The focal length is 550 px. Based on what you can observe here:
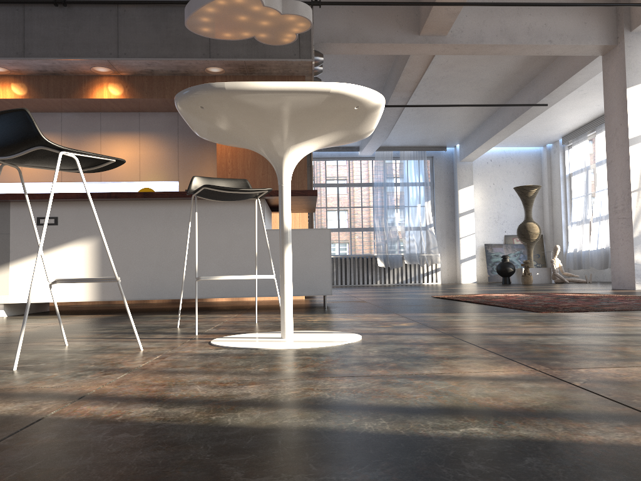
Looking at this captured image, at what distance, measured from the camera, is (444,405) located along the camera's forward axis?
108cm

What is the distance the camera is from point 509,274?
42.6 ft

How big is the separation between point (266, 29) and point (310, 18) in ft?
1.52

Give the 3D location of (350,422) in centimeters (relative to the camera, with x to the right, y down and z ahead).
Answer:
(1, 30, 97)

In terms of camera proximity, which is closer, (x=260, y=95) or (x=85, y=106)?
(x=260, y=95)

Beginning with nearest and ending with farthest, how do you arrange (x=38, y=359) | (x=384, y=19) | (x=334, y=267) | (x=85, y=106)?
(x=38, y=359) → (x=85, y=106) → (x=384, y=19) → (x=334, y=267)

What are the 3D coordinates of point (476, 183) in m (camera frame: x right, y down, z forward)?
(3.90, -2.03, 16.37)

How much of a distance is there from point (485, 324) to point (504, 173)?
14488 mm

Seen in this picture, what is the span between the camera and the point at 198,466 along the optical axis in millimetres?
761

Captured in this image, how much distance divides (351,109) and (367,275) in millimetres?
13701

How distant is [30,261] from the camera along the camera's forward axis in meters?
4.40

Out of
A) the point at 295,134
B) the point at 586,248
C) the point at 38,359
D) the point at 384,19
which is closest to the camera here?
the point at 38,359

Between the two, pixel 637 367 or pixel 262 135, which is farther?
pixel 262 135

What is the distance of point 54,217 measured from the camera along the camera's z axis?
4.42 m

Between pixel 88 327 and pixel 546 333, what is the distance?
2480mm

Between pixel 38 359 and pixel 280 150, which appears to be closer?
pixel 38 359

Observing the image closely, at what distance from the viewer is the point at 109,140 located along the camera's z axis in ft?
23.3

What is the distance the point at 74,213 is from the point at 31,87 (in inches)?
120

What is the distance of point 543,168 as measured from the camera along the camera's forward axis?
1640 centimetres

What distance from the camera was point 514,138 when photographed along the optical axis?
15.3 m

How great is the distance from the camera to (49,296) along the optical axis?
4393mm

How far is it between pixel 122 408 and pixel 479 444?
71 cm

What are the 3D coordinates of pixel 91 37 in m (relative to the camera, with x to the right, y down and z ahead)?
(-2.79, -2.37, 6.11)
